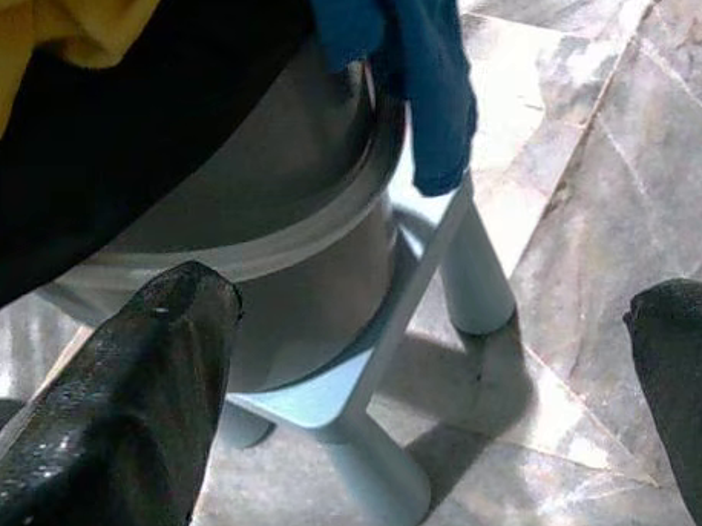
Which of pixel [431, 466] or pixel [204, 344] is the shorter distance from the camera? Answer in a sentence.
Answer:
The nearer to the camera, of pixel [431, 466] and pixel [204, 344], is pixel [204, 344].
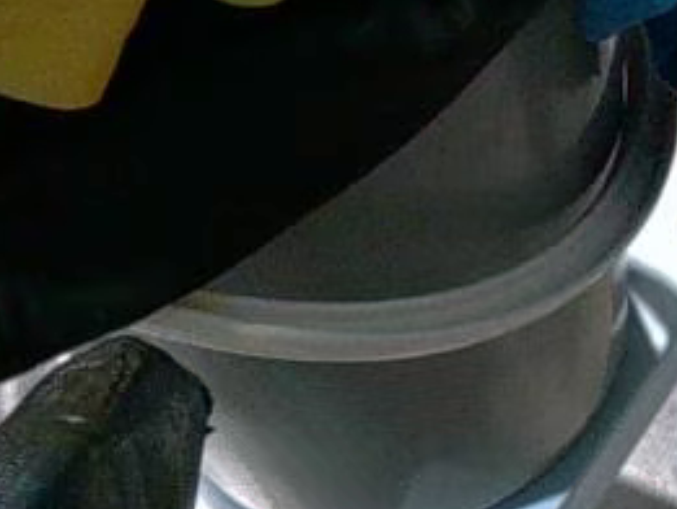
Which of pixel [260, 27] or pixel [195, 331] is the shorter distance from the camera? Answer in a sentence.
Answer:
The nearer to the camera, of pixel [260, 27] and pixel [195, 331], is pixel [260, 27].
